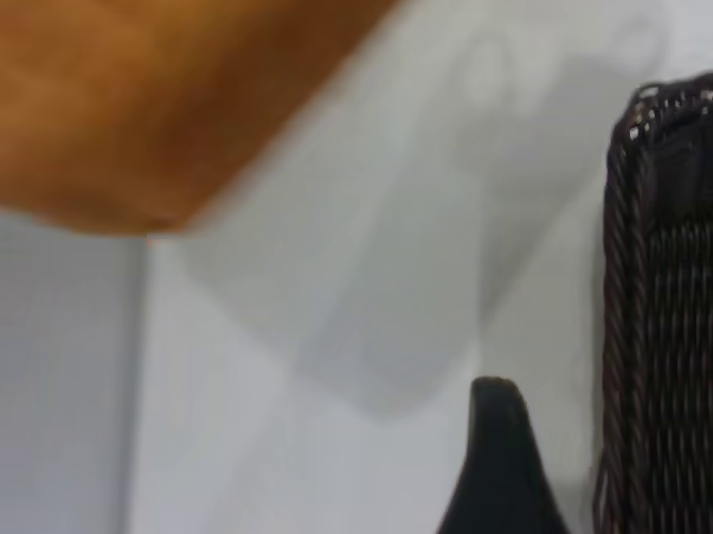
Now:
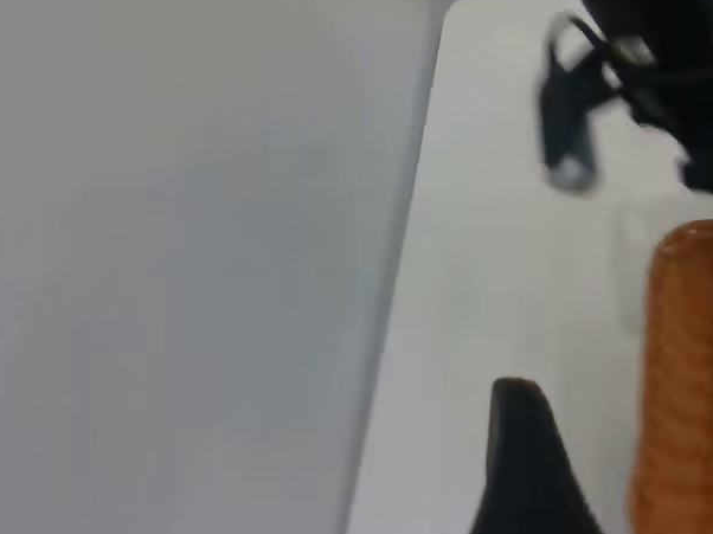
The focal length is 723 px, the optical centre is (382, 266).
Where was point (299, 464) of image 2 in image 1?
out of view
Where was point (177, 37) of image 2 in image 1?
out of view
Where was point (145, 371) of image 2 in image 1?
out of view
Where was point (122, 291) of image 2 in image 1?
out of view
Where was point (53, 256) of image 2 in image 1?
out of view
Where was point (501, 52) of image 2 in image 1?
out of view
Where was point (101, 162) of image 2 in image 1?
out of view
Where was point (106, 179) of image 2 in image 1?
out of view
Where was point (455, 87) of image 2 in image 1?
out of view
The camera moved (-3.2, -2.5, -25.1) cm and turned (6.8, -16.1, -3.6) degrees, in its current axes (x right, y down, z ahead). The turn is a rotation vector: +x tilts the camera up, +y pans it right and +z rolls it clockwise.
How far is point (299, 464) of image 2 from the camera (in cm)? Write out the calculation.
In image 1: out of view, so can't triangulate
Depth by eye ≈ 69.0 cm
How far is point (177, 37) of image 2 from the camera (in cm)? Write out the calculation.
In image 1: out of view, so can't triangulate
Depth by eye ≈ 57.1 cm
